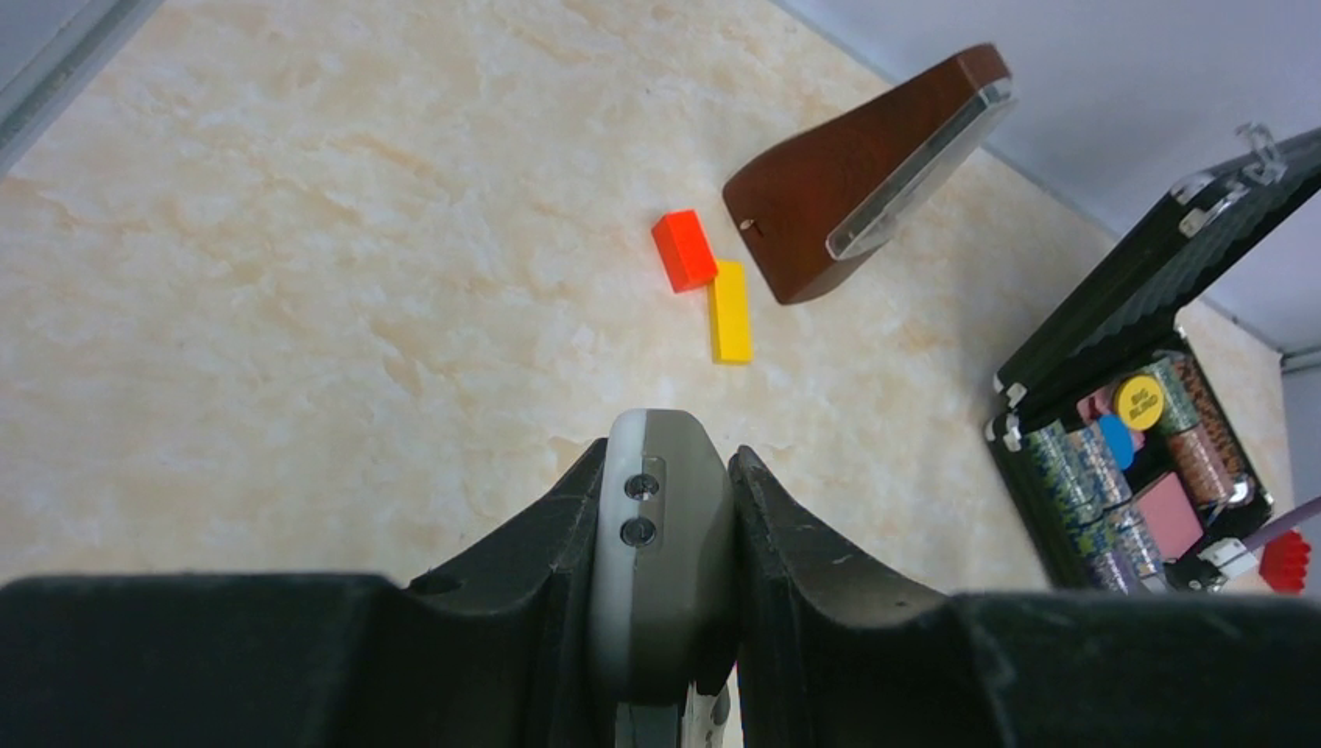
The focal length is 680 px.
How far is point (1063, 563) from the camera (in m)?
0.53
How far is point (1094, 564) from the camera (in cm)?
52.5
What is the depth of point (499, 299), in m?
0.42
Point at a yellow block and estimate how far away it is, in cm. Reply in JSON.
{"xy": [731, 320], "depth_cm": 47.5}
